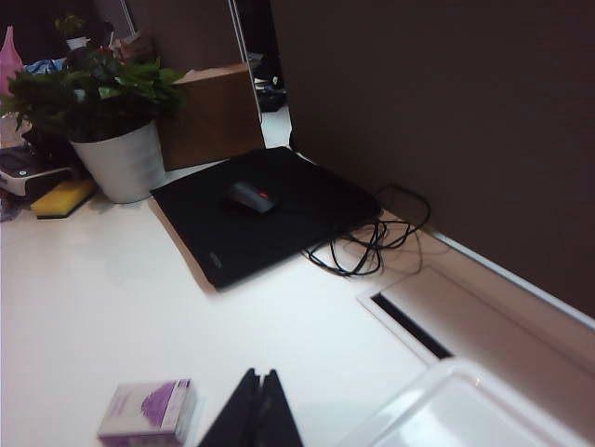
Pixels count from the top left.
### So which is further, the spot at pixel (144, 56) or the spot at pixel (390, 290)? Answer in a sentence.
The spot at pixel (144, 56) is the farther one.

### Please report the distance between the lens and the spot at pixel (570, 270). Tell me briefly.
Somewhere near 15.8 inches.

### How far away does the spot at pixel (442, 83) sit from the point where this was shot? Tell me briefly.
Depth: 17.5 inches.

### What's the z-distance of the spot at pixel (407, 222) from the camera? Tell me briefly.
Roughly 23.9 inches.

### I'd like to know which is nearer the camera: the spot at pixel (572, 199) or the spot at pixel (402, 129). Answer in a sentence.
The spot at pixel (572, 199) is closer to the camera.

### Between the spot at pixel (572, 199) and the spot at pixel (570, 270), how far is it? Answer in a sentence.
My estimate is 3.0 inches.

